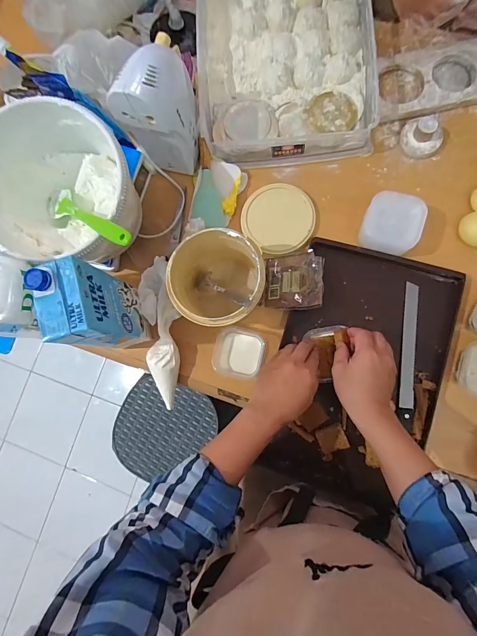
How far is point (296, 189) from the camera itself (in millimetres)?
552

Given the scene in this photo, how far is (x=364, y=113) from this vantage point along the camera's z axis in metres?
0.527

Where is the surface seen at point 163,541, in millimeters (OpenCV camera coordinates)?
(-68, 204, 290)

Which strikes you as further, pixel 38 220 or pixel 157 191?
pixel 157 191

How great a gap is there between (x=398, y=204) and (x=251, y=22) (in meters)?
0.415

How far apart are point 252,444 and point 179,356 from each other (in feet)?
0.664

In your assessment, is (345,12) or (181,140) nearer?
(181,140)

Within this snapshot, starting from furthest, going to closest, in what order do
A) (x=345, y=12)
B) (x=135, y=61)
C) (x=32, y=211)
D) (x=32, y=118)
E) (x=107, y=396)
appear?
(x=107, y=396) > (x=345, y=12) > (x=32, y=211) > (x=32, y=118) > (x=135, y=61)

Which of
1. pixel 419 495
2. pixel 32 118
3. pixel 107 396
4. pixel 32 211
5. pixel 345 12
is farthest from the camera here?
pixel 107 396

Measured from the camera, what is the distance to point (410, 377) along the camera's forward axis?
48.6 centimetres

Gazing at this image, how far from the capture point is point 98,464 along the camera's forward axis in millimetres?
1337

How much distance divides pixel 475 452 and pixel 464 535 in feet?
0.815

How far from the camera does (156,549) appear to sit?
29.0 cm

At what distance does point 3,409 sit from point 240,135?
1.501 metres

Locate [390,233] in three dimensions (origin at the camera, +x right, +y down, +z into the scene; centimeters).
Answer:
(23.5, -13.1, 49.0)

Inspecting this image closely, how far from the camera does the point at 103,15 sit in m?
0.533

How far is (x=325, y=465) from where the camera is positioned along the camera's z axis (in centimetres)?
49.4

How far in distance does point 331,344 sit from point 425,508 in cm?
22.6

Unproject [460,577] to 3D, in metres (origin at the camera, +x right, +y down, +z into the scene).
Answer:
(0.193, 0.225, 0.276)

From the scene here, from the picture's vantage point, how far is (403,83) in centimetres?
55.5

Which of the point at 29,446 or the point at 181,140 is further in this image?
the point at 29,446

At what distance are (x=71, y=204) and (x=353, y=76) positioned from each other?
50.5 centimetres

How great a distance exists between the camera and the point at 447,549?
28.3 centimetres
